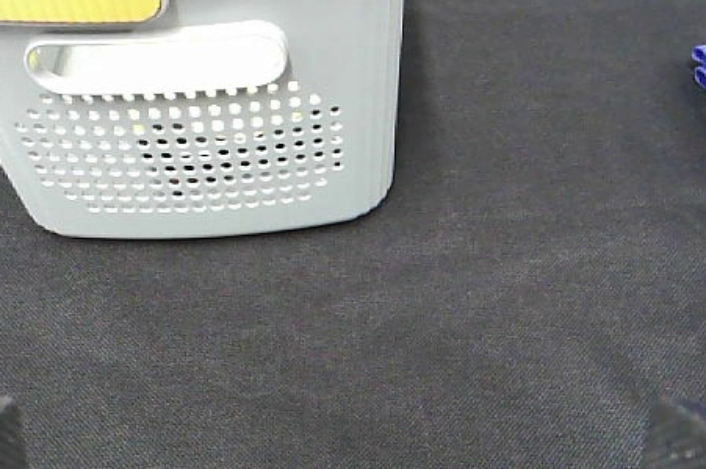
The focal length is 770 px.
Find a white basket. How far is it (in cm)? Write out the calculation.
Location: (226, 114)
Edge pixels: (1, 160), (399, 38)
Size in the image = √((399 − 1)² + (160 − 38)²) = 416 px
True size ≈ 22.2 cm
Depth = focal length × true size ÷ size in the image = 770 × 22.2 ÷ 416 = 41.1 cm
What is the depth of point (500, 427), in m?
0.38
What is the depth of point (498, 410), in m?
0.39
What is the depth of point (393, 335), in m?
0.42
